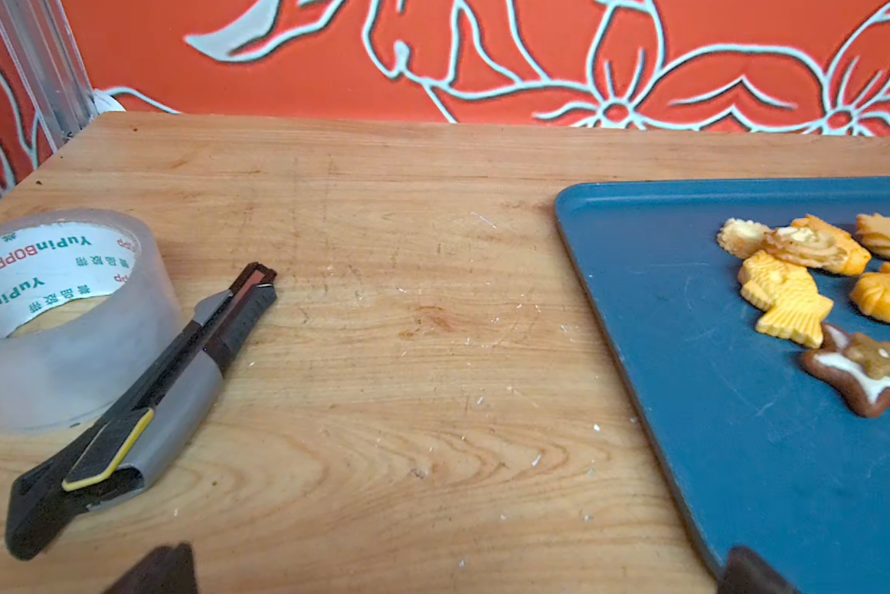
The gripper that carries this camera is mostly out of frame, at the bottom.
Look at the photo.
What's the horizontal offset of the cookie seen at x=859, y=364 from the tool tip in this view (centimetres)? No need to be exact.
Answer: 19 cm to the right.
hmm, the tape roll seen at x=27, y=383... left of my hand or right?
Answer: Left.
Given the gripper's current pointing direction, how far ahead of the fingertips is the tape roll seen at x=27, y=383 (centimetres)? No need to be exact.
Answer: 10 cm.
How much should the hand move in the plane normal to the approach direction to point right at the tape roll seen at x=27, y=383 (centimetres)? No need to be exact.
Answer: 17 cm to the left, 3 cm down.
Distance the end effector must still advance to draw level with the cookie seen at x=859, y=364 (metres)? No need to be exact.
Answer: 0.13 m.
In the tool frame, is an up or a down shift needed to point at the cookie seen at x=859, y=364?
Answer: Down.
